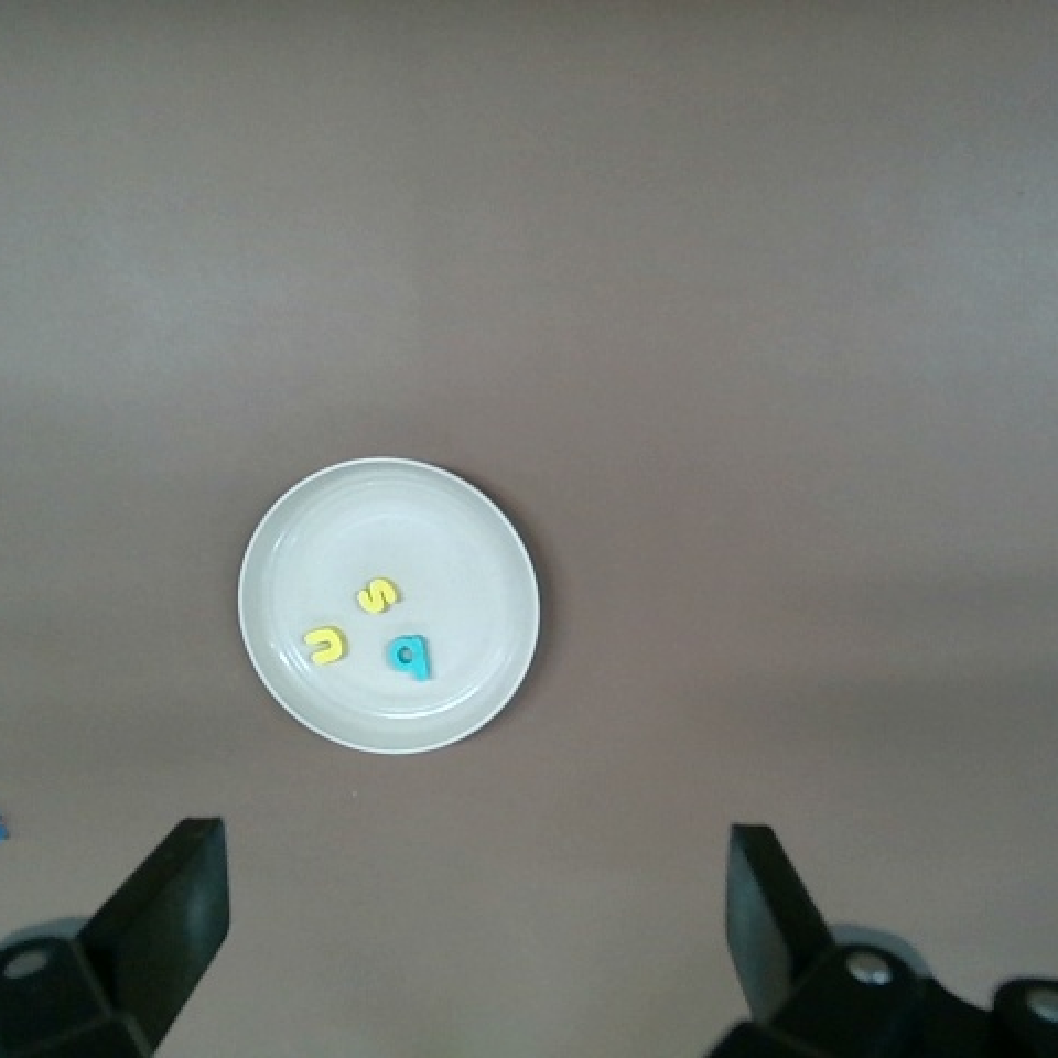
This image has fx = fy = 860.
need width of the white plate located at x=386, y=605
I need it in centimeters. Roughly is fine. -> 20
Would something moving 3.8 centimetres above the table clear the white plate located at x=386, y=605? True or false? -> True.
